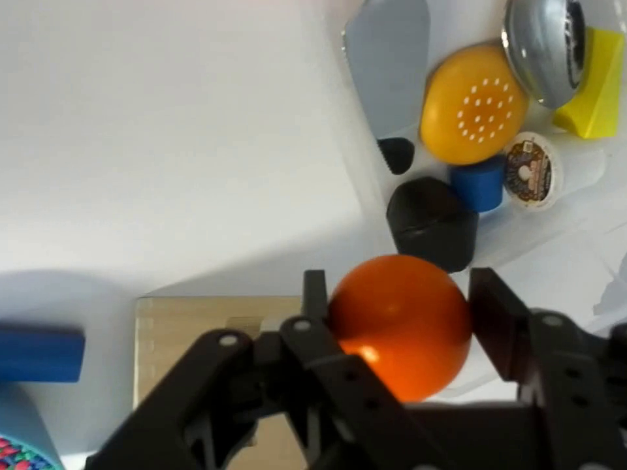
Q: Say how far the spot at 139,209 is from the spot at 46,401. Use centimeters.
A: ~17.2 centimeters
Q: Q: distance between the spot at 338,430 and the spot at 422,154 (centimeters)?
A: ~24.9 centimeters
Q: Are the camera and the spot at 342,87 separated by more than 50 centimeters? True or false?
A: False
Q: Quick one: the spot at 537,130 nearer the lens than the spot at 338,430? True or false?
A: False
